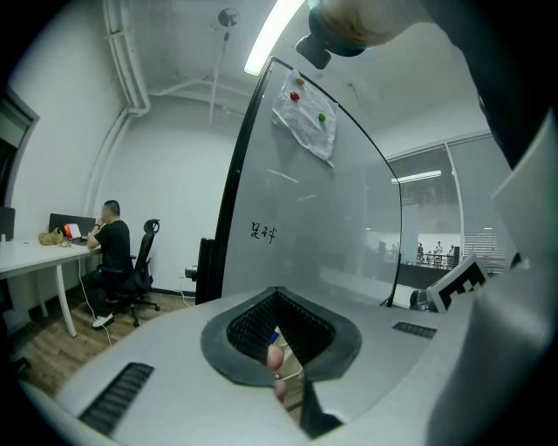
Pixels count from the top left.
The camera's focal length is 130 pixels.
> What distance is point (306, 253) from the camera at?
27.8 cm
> Camera distance of point (179, 192)?
165.8 cm
> Depth reading at point (200, 226)?
180.4 cm
> Estimate how far point (255, 192) lies from point (200, 226) in the physical scene.
194.1 cm
